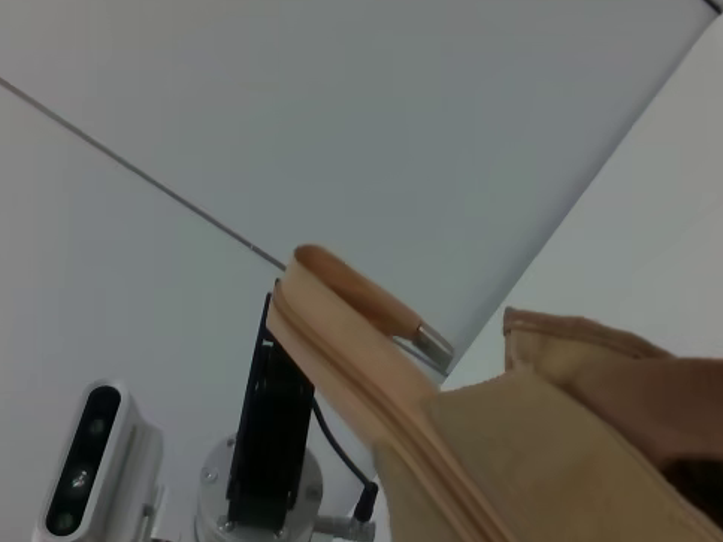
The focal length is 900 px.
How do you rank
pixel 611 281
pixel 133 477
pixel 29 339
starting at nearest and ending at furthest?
pixel 133 477 → pixel 611 281 → pixel 29 339

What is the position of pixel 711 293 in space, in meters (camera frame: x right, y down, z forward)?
(0.219, 0.014, 0.573)

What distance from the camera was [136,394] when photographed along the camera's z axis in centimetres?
80.2

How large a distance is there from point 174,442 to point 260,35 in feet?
1.204

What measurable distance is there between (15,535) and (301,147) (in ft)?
1.401

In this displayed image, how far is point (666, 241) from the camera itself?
0.646 meters

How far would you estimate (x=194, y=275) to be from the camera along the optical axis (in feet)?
2.589

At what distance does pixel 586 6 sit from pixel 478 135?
0.140 meters

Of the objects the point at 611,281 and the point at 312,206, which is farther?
the point at 312,206

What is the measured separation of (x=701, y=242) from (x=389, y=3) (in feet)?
1.060

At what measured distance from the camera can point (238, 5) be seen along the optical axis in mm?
737

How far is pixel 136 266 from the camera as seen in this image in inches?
30.62

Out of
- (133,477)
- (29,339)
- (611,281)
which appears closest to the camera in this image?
(133,477)

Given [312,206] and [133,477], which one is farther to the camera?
[312,206]

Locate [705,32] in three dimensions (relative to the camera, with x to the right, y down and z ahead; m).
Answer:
(0.294, -0.204, 0.781)

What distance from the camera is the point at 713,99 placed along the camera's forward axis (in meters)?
0.706

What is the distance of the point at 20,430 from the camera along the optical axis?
79.0 cm

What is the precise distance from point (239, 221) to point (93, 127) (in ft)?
0.467

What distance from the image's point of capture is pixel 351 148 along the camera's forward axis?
2.567 ft

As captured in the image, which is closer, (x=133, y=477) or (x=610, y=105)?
(x=133, y=477)

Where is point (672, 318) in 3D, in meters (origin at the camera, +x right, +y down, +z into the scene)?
(0.201, 0.031, 0.590)

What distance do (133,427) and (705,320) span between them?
35.5 centimetres

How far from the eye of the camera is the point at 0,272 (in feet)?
2.484
